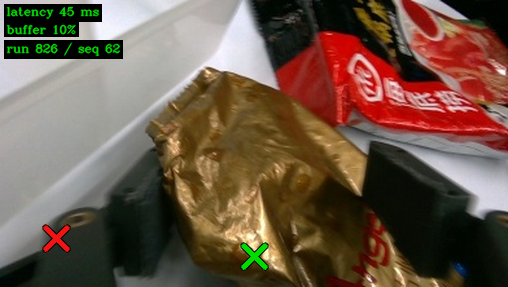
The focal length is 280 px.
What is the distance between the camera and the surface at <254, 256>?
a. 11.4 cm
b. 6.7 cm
b
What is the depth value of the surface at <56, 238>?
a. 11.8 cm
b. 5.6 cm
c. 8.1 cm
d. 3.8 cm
b
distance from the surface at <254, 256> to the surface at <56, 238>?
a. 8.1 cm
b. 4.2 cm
b
